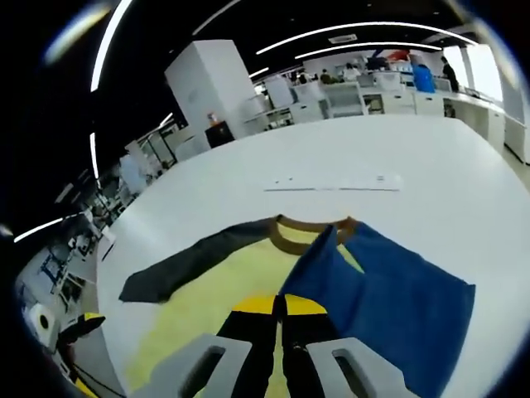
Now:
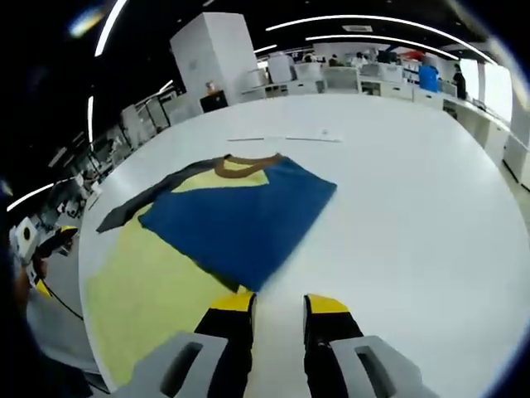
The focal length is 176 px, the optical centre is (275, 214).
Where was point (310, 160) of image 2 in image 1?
[385, 223]
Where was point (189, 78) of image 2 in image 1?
[189, 110]
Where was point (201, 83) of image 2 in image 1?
[203, 115]
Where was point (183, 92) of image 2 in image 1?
[185, 125]
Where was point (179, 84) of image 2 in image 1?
[180, 118]
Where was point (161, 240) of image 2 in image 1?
hidden
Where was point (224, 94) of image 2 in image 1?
[226, 124]
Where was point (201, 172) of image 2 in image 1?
[252, 243]
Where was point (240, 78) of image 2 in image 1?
[241, 106]
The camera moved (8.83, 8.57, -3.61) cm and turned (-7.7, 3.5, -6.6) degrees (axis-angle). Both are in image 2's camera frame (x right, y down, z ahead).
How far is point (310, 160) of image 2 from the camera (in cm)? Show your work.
Match in image 1: (385, 223)
Lens distortion: too large to triangulate
Estimated depth ≈ 26.6 cm
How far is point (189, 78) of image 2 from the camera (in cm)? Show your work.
Match in image 1: (189, 110)
Lens distortion: too large to triangulate
Estimated depth ≈ 211.5 cm
